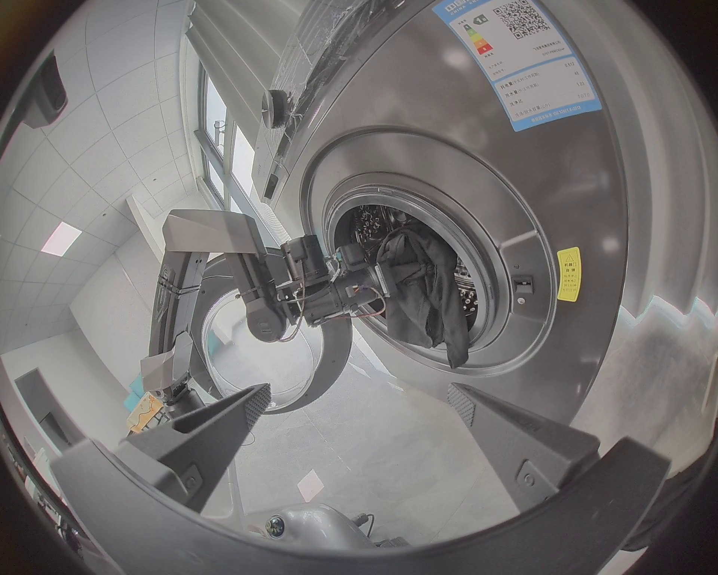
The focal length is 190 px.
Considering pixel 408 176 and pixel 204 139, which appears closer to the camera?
pixel 408 176

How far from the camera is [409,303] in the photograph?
29.4cm

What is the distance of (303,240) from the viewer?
239 millimetres

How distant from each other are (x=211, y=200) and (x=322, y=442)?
4.162 metres

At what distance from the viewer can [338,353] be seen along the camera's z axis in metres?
0.491

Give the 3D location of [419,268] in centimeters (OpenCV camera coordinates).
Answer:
(8.6, -2.7, 27.4)

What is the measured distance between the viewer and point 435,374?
1.430 ft

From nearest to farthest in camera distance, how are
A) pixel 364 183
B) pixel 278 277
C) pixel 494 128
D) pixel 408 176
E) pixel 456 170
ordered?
1. pixel 494 128
2. pixel 456 170
3. pixel 408 176
4. pixel 364 183
5. pixel 278 277

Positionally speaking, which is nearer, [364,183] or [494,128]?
[494,128]

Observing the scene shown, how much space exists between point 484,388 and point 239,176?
9.843 feet

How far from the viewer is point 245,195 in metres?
2.273

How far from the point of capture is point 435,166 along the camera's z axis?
0.495 feet

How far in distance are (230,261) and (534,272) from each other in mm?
353

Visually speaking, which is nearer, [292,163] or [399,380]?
[292,163]

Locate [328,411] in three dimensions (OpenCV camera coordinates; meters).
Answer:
(-0.131, 0.531, 0.734)

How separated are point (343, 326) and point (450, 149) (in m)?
0.431

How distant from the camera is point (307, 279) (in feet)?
0.810

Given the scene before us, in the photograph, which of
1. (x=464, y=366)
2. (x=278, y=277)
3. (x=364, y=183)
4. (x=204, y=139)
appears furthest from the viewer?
(x=204, y=139)

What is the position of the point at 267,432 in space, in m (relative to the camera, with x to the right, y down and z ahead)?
(-0.462, 0.730, 0.772)

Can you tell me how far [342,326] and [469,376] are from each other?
0.312 metres

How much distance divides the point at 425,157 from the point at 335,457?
0.816 metres

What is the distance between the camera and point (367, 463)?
18.54 inches

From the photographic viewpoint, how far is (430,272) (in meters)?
0.275
